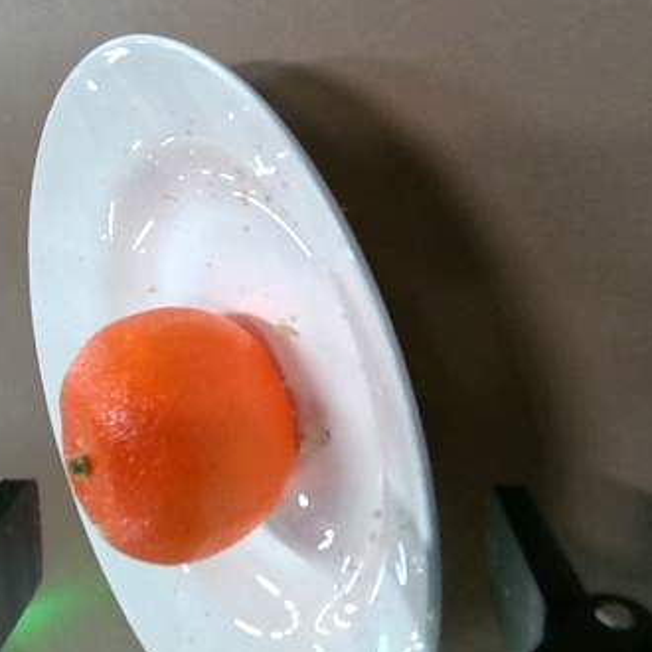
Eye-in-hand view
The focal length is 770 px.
Input: How far does the camera sit from the plate seen at (178, 196)? Use a full sentence.
Output: Seen from the camera, the plate seen at (178, 196) lies at a depth of 25.7 cm.
Input: For my lab report, what is the width of the orange seen at (178, 417)? Use a full sentence.
Output: The width of the orange seen at (178, 417) is 6.5 cm.
Input: Estimate the distance that separates the orange seen at (178, 417) and the plate seen at (178, 196). Use a full sentence.
Output: Measured in 3D, the distance from the orange seen at (178, 417) to the plate seen at (178, 196) is 8.3 cm.
Input: What depth does the camera see the orange seen at (178, 417) at? Use a full sentence.
Output: The z-distance from the camera to the orange seen at (178, 417) is 20.0 cm.
